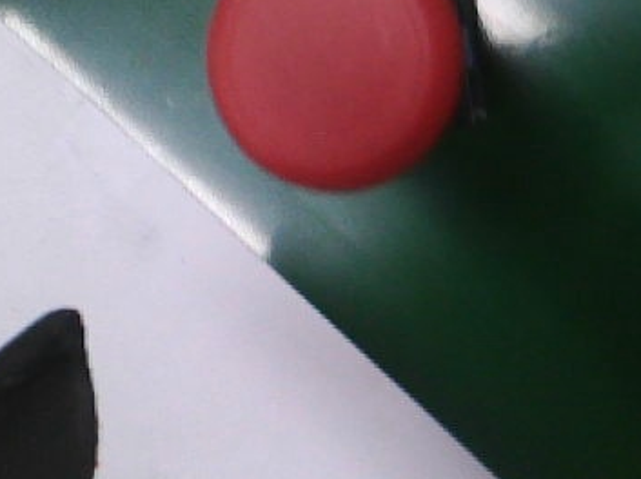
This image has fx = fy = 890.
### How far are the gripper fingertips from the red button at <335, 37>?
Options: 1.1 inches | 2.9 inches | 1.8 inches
1.8 inches

